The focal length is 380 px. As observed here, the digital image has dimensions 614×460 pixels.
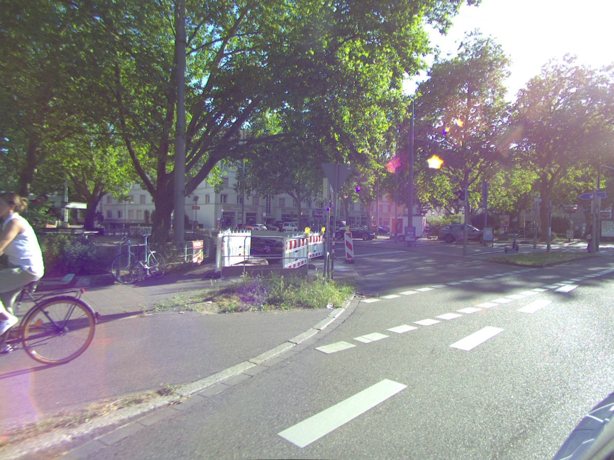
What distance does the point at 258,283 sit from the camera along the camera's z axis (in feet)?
25.7

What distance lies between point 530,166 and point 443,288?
1515 inches

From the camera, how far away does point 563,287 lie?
929 cm

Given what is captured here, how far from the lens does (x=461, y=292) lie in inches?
340

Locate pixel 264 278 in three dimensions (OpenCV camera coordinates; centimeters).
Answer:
(-100, 107, 878)

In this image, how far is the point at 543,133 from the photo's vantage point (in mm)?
34667

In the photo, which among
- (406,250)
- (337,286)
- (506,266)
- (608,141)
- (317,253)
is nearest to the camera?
(337,286)

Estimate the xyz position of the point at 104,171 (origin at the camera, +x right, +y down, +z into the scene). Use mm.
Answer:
(-18042, -4992, 33148)

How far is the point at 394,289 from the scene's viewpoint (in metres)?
9.06

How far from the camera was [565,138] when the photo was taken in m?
33.7

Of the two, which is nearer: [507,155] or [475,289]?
[475,289]

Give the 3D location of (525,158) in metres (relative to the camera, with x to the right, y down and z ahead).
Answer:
(22.64, -7.23, 40.52)

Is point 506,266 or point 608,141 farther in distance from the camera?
point 608,141

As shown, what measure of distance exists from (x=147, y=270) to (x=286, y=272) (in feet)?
11.4

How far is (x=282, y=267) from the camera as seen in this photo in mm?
10840

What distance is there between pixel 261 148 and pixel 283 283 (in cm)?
1833

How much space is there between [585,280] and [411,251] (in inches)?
407

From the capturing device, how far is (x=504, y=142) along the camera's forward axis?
39118 millimetres

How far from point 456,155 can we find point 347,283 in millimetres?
35403

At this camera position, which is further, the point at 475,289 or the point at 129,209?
the point at 129,209

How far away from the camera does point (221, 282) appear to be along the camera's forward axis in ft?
26.8

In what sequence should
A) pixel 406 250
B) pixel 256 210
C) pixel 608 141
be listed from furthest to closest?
pixel 256 210, pixel 608 141, pixel 406 250

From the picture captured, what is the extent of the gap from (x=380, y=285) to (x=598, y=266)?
32.5 ft
